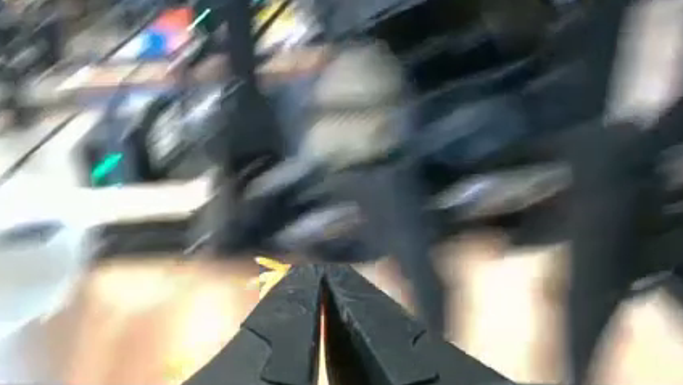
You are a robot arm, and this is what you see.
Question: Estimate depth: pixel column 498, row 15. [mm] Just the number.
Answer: 165

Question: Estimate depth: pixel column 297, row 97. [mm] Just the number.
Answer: 523

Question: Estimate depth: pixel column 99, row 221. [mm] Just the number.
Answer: 634

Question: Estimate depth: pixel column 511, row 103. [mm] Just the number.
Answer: 183

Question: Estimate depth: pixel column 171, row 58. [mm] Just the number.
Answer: 1720

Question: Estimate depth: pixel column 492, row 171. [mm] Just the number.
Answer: 187

